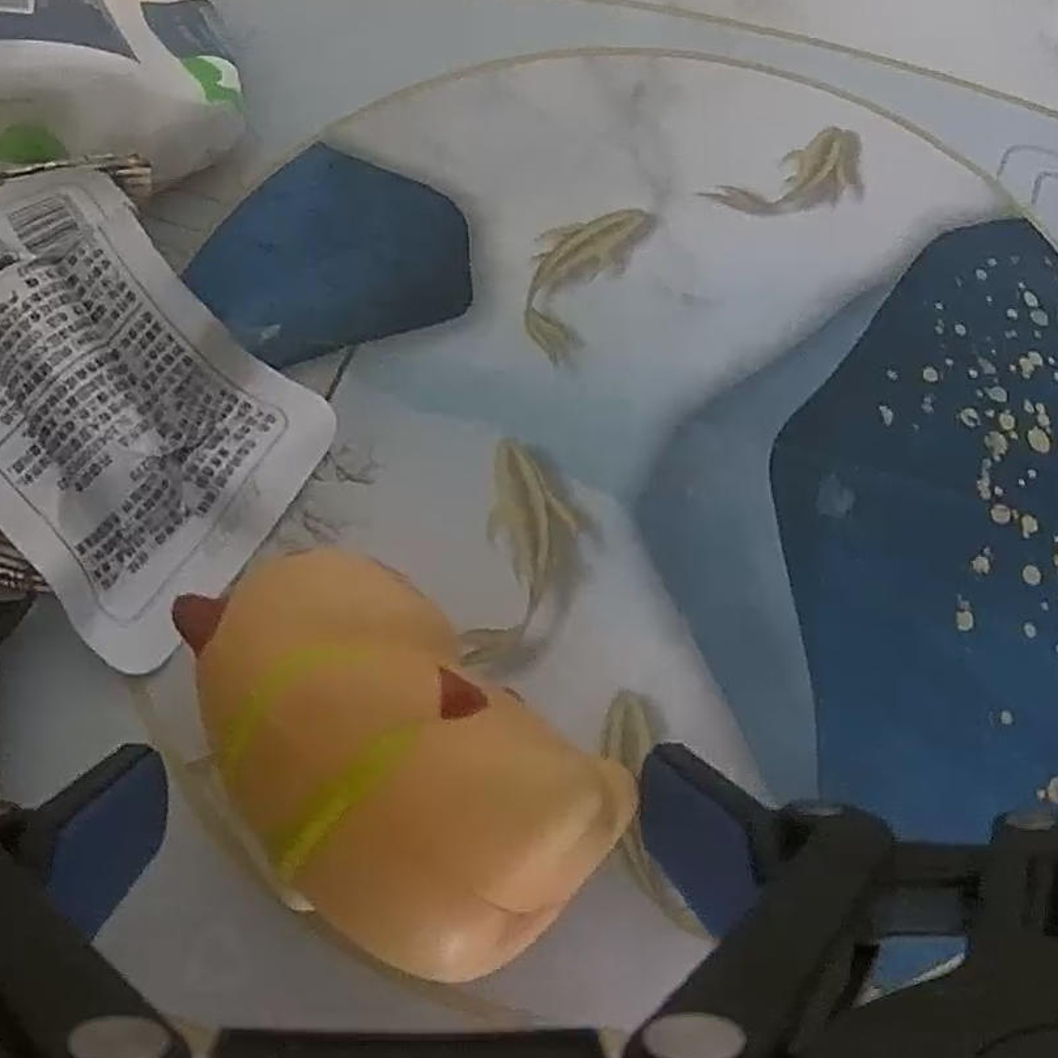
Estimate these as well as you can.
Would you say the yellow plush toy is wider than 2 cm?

yes

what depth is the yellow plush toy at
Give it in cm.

about 11.6 cm

